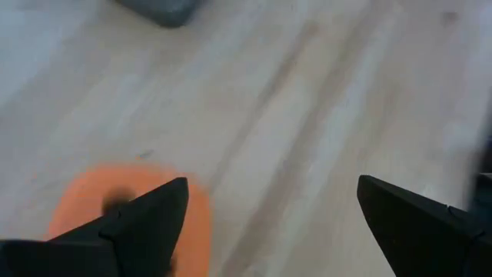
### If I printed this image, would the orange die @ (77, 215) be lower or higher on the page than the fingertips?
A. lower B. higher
A.

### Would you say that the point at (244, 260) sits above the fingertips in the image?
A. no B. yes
A.

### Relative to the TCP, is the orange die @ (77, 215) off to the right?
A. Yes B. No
B.

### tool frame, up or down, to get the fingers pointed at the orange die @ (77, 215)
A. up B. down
B.

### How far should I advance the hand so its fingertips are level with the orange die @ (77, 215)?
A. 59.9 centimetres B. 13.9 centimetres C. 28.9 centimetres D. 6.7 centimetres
D.

